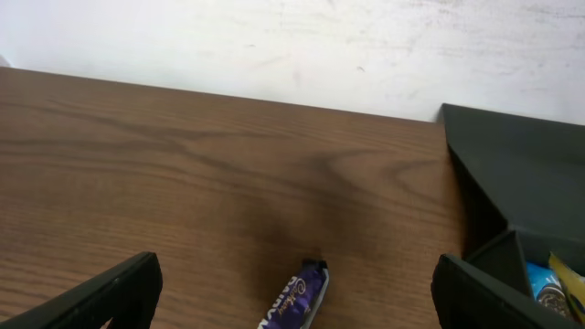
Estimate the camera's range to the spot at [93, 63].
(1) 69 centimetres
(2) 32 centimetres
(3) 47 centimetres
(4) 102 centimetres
(3) 47 centimetres
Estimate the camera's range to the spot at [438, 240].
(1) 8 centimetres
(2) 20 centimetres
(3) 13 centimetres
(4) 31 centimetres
(4) 31 centimetres
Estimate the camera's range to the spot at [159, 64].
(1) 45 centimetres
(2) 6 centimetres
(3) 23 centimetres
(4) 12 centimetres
(1) 45 centimetres
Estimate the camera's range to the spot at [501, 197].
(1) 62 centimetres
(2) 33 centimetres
(2) 33 centimetres
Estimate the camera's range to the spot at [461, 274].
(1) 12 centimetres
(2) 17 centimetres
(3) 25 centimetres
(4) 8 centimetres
(4) 8 centimetres
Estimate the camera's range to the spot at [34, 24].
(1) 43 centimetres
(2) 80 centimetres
(1) 43 centimetres
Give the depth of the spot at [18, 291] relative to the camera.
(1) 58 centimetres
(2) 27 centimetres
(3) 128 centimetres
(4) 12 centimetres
(2) 27 centimetres
